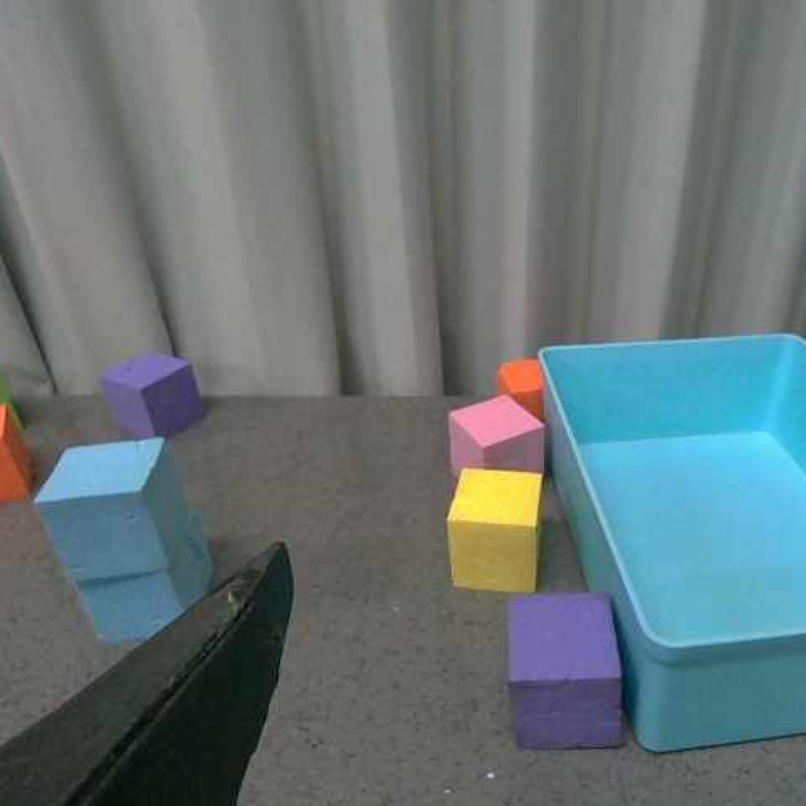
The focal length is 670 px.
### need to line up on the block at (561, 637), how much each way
The offset is 1.0 inches right and 8.6 inches down.

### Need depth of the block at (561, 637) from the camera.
That's 14.2 inches.

